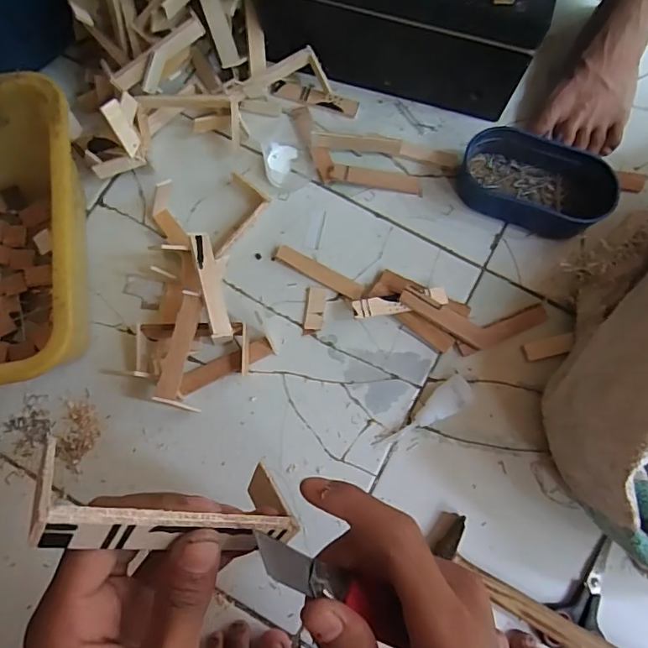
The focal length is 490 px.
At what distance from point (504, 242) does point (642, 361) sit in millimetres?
199

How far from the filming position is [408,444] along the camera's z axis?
0.47 metres

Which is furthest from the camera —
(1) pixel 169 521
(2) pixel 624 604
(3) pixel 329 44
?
(3) pixel 329 44

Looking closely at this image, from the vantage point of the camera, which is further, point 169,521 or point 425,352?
point 425,352

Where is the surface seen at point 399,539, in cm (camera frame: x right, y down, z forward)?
(3.1, 8.8, 20.0)

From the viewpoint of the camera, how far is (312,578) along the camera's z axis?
210 mm

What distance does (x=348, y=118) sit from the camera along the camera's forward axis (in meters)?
0.55

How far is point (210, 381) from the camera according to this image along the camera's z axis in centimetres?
48.1

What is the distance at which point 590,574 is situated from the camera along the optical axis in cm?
44.1

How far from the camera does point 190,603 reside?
0.20 metres

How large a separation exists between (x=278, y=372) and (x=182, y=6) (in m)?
0.37

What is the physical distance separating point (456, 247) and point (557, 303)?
4.65 inches

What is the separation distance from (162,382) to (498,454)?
12.66 inches

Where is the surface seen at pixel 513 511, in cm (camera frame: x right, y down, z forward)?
(17.9, 17.7, 46.0)

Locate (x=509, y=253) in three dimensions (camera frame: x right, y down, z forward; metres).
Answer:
(0.200, -0.075, 0.523)

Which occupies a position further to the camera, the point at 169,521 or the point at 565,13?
the point at 565,13

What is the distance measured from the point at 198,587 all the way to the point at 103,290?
0.38 m

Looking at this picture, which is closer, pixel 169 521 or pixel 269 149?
pixel 169 521

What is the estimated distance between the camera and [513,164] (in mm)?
541

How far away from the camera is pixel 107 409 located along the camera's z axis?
0.47 meters

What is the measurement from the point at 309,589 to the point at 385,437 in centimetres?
27.7

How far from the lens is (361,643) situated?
0.20 m

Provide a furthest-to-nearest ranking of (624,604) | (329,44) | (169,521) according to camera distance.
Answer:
(329,44) → (624,604) → (169,521)
